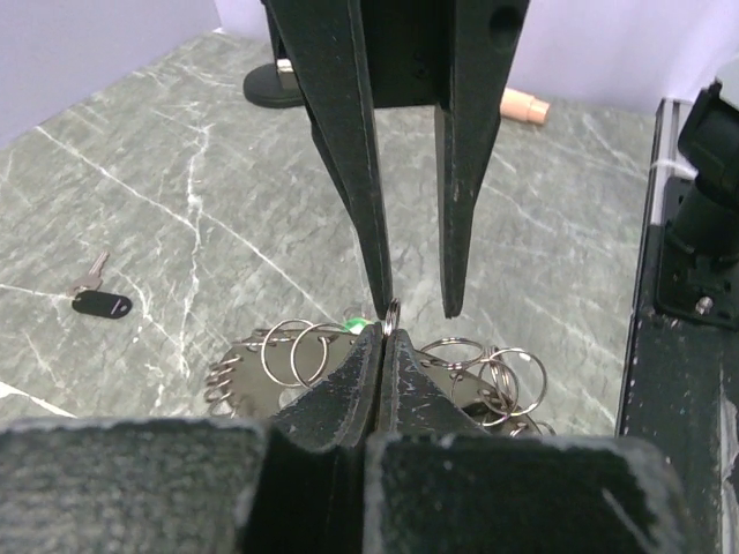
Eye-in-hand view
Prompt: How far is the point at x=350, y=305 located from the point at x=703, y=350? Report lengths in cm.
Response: Somewhere around 28.2cm.

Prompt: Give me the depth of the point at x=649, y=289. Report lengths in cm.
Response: The point at x=649, y=289 sits about 41.1cm away.

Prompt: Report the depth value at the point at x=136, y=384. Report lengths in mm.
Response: The point at x=136, y=384 sits about 379mm away.

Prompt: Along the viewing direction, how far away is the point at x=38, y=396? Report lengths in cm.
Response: Close to 37.6cm.

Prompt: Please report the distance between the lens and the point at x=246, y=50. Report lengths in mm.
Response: I'd say 777mm.

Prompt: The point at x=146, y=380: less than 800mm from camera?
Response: Yes

